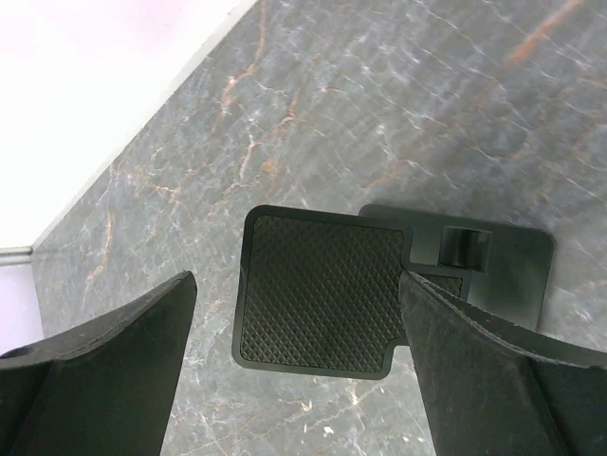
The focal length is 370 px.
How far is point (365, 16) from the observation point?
25.2 centimetres

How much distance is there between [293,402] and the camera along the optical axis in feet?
1.00

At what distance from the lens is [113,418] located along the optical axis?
84 millimetres

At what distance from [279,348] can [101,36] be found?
1.132 feet

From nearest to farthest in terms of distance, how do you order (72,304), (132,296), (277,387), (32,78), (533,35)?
(533,35) → (277,387) → (32,78) → (132,296) → (72,304)

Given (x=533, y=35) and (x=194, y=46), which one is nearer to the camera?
(x=533, y=35)

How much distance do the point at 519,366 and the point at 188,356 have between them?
0.38 m

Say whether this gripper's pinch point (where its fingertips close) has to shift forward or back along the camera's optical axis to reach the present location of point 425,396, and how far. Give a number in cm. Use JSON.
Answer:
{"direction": "back", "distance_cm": 3.0}

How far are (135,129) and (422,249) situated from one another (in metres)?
0.38

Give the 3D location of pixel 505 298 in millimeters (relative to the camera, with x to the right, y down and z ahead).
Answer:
(106, 36, 192)

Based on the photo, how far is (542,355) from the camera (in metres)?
0.07

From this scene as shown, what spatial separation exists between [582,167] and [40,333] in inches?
35.21

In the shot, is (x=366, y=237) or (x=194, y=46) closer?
(x=366, y=237)

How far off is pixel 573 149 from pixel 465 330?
149 mm

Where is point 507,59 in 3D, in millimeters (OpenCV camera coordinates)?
(112, -92, 200)

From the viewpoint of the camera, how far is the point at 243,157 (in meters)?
0.33

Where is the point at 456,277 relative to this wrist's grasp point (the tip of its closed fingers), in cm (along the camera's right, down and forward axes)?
(6.6, 0.0, 0.5)

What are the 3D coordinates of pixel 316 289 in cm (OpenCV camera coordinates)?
(0.6, 2.4, 14.9)

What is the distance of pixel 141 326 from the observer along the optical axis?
0.10m

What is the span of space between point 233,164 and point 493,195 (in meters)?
0.22

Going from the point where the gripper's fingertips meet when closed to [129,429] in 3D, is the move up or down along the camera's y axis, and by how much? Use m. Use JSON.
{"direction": "down", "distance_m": 0.029}

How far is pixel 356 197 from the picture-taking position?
10.28 inches

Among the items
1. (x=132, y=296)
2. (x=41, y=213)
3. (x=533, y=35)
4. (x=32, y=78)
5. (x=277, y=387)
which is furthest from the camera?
(x=41, y=213)

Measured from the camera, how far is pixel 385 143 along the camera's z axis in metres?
0.25

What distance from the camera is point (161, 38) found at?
363mm

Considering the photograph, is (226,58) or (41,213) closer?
(226,58)

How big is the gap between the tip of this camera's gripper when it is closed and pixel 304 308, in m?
0.01
